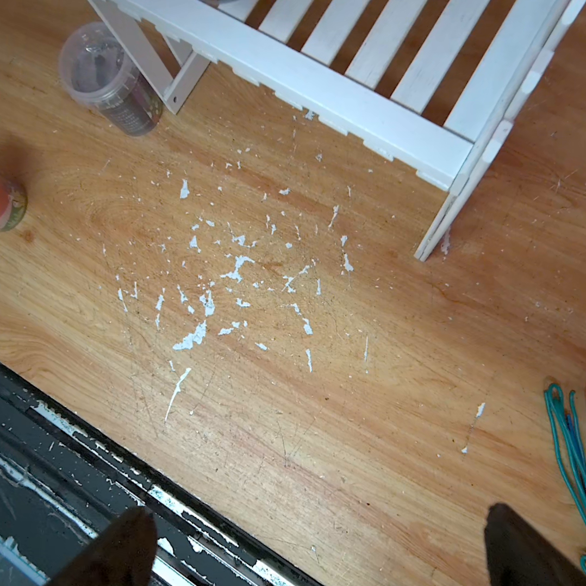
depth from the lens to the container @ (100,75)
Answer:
32cm
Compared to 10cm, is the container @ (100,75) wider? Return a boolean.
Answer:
False
